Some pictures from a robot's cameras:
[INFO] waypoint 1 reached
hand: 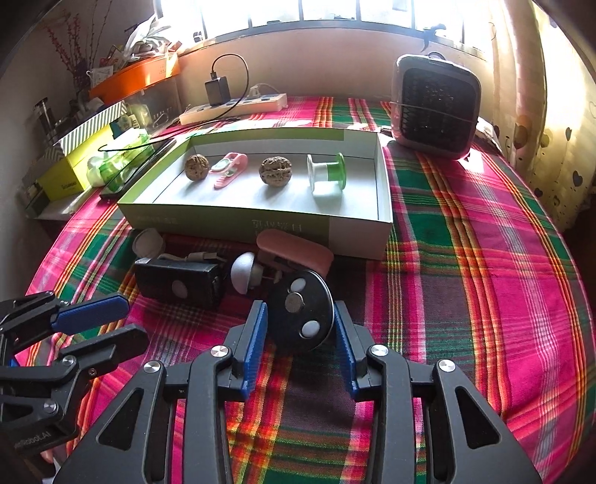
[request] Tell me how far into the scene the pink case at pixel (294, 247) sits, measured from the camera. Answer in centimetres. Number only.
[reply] 13.7
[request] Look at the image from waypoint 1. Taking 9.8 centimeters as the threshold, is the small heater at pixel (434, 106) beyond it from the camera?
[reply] yes
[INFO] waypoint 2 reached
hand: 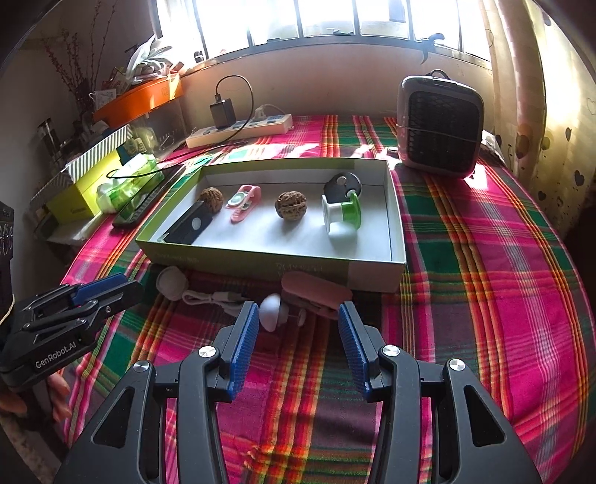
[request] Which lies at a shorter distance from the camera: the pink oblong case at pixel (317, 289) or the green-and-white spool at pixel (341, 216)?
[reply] pink oblong case
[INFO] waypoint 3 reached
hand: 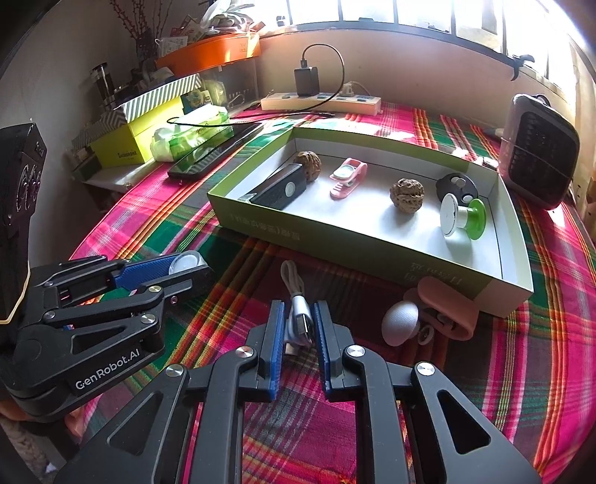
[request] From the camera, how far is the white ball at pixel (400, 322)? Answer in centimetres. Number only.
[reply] 10.2
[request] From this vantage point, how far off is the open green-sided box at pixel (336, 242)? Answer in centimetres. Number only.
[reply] 13.6
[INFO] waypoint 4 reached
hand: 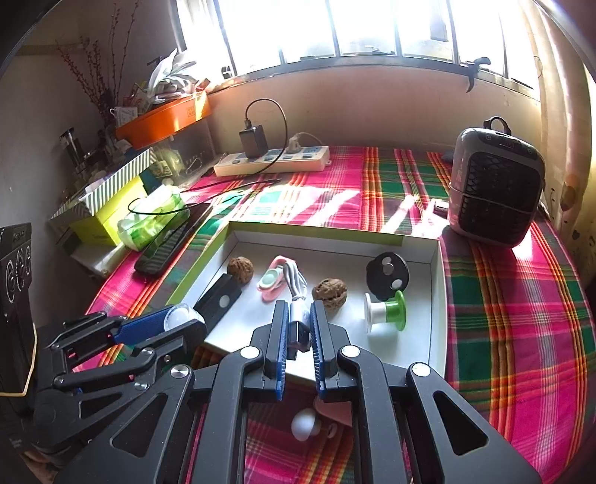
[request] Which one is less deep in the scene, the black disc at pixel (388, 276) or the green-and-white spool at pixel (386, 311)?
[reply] green-and-white spool
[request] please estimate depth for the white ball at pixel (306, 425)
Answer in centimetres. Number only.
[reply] 11.7
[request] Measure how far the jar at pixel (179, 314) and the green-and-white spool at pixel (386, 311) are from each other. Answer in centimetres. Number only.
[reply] 15.4
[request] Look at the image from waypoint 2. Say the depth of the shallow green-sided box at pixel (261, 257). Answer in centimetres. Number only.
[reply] 15.7
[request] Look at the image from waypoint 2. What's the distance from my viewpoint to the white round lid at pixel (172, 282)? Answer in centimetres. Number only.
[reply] 17.5
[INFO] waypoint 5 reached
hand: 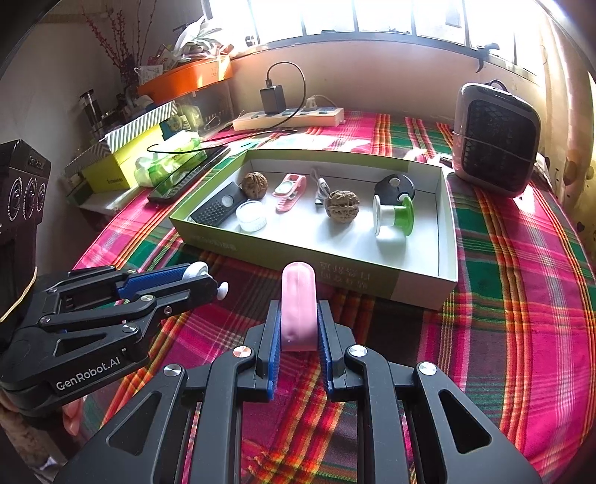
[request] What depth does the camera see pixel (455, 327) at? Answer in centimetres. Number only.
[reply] 12.3
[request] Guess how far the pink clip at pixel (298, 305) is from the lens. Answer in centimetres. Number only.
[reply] 11.0
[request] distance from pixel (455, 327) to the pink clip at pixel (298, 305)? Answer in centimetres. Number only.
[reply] 11.2
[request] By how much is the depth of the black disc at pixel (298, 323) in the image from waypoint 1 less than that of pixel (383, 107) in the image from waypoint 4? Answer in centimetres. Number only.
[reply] 30.9
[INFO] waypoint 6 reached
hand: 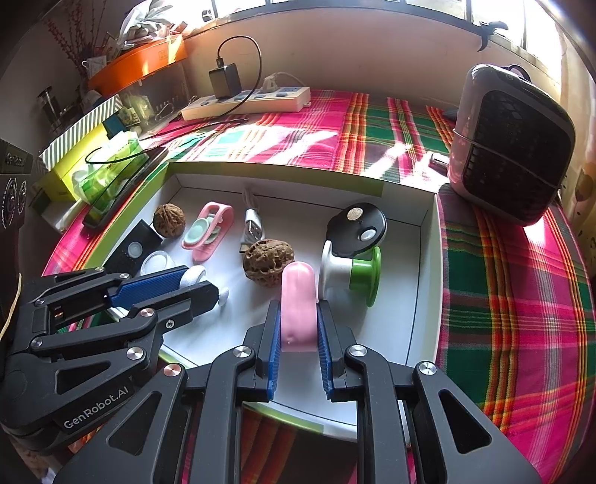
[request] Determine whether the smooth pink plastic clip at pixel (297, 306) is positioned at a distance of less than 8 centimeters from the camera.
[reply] no
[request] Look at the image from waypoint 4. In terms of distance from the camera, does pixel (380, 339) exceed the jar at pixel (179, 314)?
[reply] yes
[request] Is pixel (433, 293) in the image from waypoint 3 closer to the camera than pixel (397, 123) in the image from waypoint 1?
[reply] yes
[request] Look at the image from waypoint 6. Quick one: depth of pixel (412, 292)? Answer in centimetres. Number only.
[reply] 12.9
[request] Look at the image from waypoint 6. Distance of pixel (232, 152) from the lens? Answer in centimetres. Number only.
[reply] 25.0
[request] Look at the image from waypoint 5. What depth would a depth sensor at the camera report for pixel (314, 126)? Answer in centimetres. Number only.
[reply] 41.0
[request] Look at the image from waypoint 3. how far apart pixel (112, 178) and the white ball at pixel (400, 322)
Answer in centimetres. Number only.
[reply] 55.3
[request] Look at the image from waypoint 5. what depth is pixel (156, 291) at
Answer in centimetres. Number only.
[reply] 10.7
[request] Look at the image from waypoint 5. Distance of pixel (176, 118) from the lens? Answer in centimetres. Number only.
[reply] 50.2
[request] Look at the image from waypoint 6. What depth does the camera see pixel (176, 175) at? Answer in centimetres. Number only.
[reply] 20.8
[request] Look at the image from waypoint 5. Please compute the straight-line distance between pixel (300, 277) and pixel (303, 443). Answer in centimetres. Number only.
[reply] 9.7
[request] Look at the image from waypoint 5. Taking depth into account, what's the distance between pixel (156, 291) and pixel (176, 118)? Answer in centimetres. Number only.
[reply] 61.4
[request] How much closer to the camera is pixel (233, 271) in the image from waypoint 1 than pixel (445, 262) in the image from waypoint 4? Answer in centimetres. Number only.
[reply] 7.8
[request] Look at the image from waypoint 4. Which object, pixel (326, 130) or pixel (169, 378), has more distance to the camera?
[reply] pixel (326, 130)
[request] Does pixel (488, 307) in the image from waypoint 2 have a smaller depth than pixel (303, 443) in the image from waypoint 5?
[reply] no
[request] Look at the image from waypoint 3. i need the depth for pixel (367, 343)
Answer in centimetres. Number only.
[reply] 11.8
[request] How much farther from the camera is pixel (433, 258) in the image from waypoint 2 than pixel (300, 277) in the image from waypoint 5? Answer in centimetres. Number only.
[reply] 5.3
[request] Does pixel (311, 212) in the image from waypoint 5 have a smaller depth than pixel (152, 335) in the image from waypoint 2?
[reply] no
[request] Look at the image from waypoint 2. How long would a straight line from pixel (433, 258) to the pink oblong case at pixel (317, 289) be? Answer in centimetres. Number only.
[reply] 11.0
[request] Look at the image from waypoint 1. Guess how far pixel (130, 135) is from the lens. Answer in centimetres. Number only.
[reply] 31.8
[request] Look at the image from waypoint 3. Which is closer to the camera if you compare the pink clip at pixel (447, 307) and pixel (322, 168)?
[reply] pink clip at pixel (447, 307)
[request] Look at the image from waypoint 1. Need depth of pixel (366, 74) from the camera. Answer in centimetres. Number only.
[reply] 42.1
